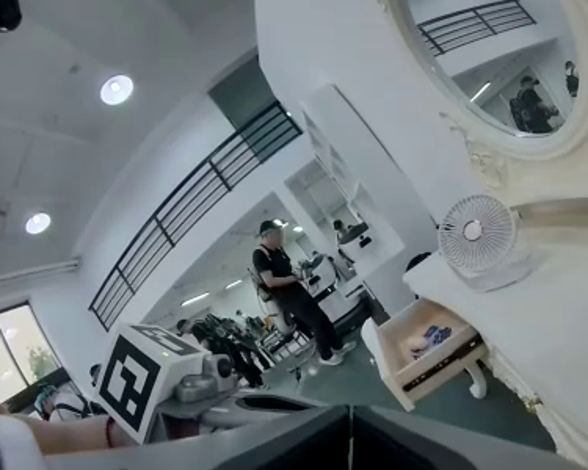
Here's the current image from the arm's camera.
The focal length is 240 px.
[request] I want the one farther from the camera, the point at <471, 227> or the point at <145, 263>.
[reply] The point at <145, 263>.
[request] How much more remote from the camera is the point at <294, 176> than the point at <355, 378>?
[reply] 2.41m.
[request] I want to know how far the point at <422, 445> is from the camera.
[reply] 0.05m.
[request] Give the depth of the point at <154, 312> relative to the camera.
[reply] 4.96m.
